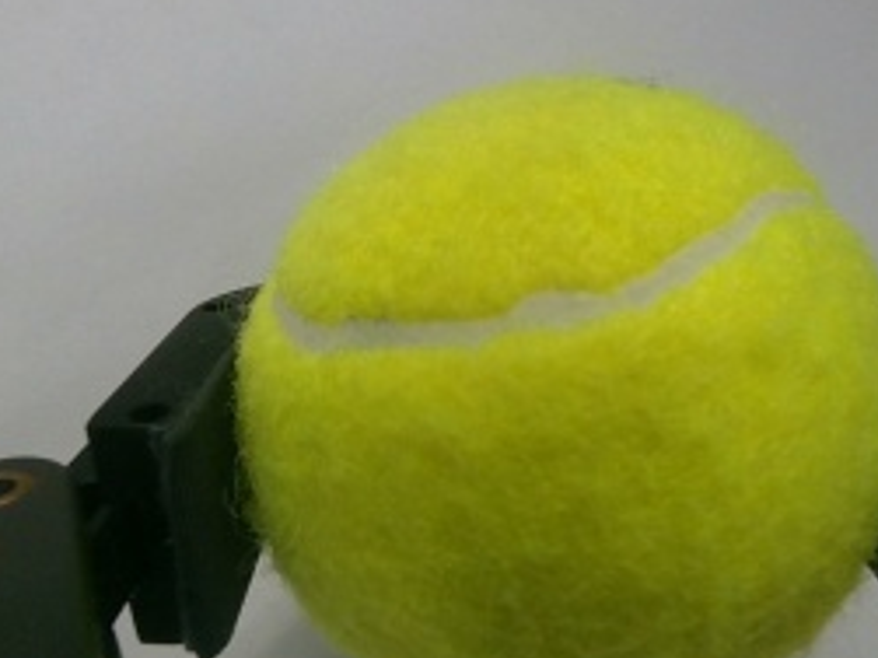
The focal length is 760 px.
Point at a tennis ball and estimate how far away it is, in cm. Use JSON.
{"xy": [571, 393], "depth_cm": 6.3}
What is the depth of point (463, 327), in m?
0.065
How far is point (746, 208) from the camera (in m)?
0.069
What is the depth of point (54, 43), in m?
0.190
